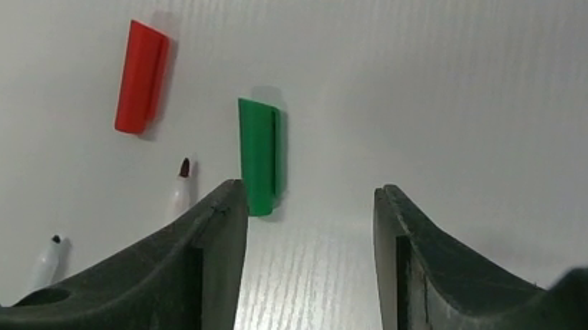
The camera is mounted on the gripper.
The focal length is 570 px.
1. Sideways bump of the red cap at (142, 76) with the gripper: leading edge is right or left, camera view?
Left
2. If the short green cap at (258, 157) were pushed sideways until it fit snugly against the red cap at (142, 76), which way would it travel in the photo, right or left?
Left
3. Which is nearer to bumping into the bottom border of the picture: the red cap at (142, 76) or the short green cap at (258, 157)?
The short green cap
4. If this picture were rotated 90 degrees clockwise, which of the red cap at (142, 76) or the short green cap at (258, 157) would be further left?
The short green cap
